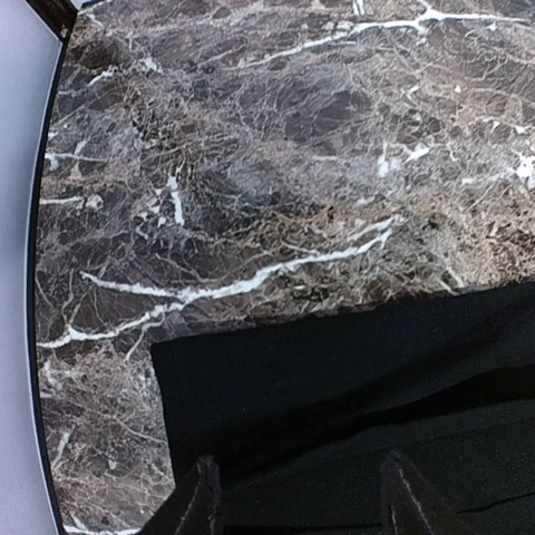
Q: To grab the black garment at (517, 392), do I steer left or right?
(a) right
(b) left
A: a
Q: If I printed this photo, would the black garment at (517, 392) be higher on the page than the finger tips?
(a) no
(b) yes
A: b
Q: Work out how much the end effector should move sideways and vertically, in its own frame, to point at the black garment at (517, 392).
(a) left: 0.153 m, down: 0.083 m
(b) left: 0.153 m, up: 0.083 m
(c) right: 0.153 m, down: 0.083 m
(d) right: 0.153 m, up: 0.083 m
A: c
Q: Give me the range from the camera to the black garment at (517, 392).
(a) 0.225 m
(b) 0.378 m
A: a
